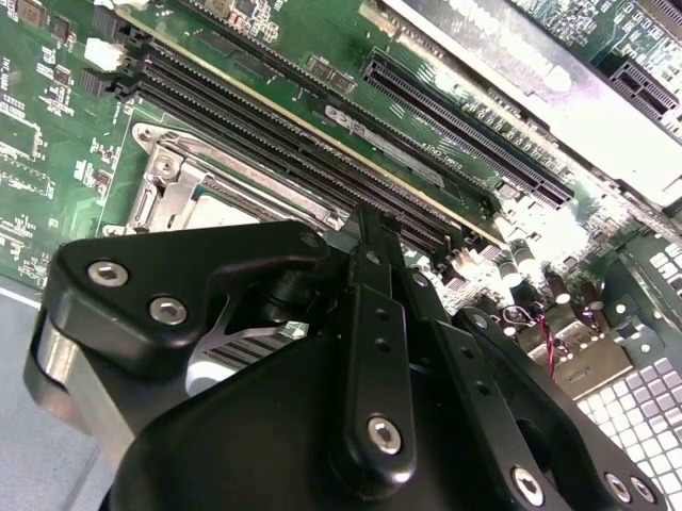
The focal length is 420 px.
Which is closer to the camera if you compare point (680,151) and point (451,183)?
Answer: Point (680,151).
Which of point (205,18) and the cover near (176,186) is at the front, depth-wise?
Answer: Point (205,18).
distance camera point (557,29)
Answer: 5.1 inches.
